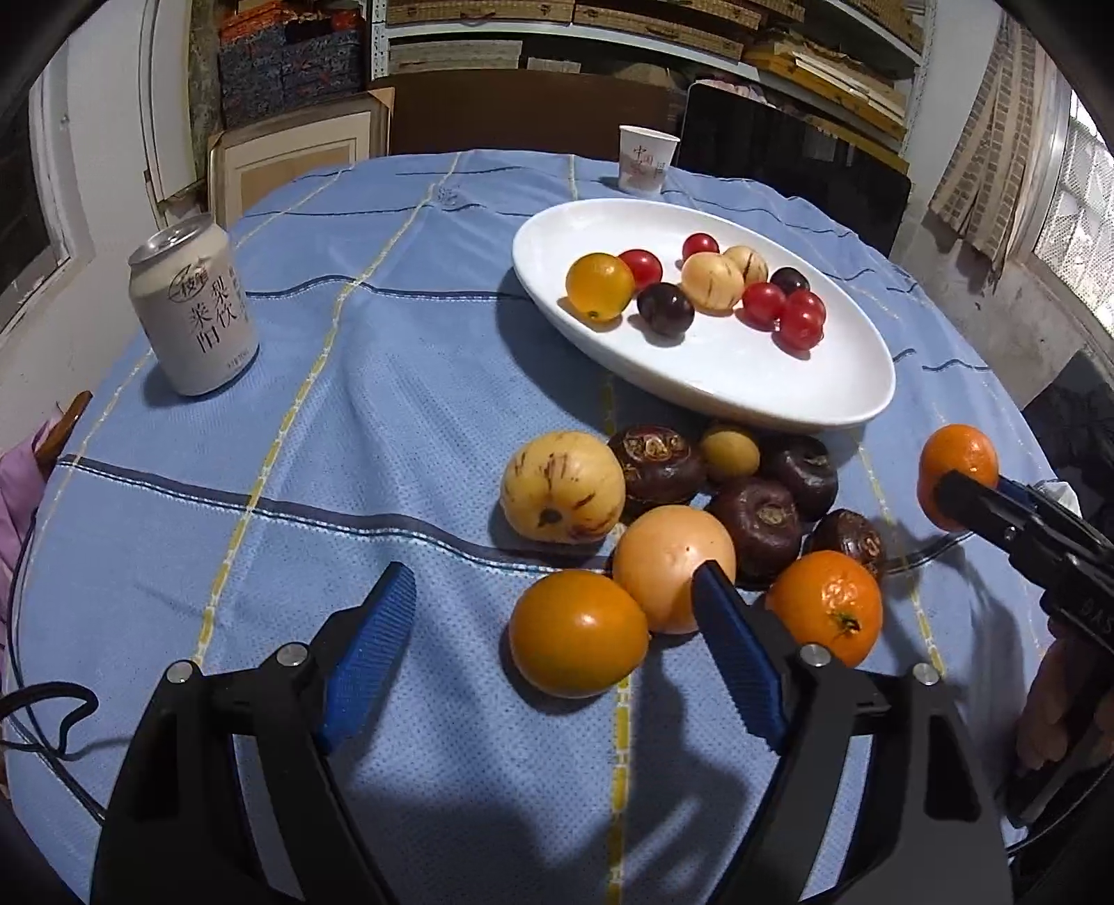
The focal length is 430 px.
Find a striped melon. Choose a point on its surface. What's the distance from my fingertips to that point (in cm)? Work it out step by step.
Where the fingertips would meet: at (549, 570), depth ≈ 13.1 cm
Striped melon: at (561, 488), depth ≈ 13.0 cm
Ahead = object depth - fingertip depth = 13.0 - 13.1 = -0.1 cm
Right of the fingertips ≈ 0.4 cm
Down from the fingertips ≈ -2.6 cm
Distance = √(ahead² + right² + down²) = √((-0.1)² + 0.4² + (-2.6)²) = 2.6 cm
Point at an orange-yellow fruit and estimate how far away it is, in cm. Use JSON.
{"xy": [578, 634], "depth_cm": 10.3}
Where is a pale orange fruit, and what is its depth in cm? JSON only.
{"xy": [669, 557], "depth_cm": 12.6}
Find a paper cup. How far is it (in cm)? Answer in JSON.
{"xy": [645, 159], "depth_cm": 39.6}
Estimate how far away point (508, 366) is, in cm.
21.2
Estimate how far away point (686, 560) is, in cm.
12.5
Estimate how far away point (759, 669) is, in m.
0.071
